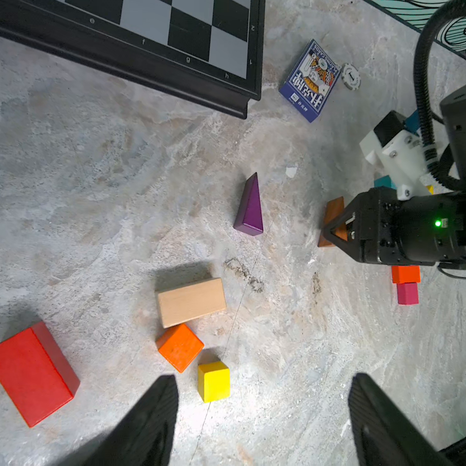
Q1. When the gripper slides sideways to push the beige block at (x=195, y=299), which side of the gripper leads, right or left, from the camera's view?
A1. Left

Q2. A stop to keep the beige block at (x=195, y=299) from being dragged toward the gripper should go on which side of the beige block at (x=195, y=299), right or left, in the camera's view?
A2. Right

